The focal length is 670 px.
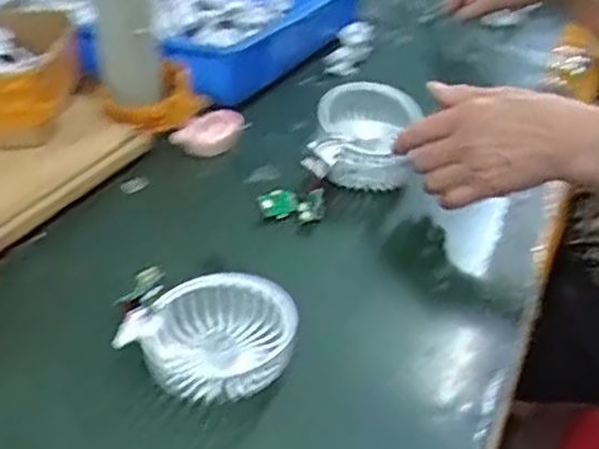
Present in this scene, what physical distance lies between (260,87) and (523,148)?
326 mm

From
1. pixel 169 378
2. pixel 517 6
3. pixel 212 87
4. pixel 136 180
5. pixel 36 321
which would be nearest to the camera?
pixel 169 378

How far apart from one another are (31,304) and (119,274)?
6.7 cm

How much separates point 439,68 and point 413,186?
385 mm

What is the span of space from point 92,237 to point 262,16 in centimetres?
42.9

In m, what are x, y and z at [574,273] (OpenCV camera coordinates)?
(0.283, 0.050, 0.685)

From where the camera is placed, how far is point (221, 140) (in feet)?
2.105

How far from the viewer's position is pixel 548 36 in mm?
886

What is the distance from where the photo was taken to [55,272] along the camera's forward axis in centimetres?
51.2

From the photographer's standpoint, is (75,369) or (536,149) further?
(536,149)

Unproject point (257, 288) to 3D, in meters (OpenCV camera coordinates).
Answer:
(-0.028, 0.043, 0.455)

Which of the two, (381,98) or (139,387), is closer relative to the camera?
(139,387)

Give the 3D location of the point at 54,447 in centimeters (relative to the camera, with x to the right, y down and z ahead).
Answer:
(-13.7, 12.5, 38.3)

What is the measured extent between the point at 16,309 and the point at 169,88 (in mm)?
264

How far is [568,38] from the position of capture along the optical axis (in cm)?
86.7

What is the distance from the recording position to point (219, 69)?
677 millimetres

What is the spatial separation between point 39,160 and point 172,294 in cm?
21.2

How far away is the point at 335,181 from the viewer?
0.592m

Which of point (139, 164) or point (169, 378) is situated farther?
point (139, 164)

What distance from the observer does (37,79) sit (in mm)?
579

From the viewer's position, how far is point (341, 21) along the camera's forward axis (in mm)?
823

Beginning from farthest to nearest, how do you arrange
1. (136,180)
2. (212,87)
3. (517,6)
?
(517,6)
(212,87)
(136,180)

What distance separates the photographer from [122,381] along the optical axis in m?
0.426
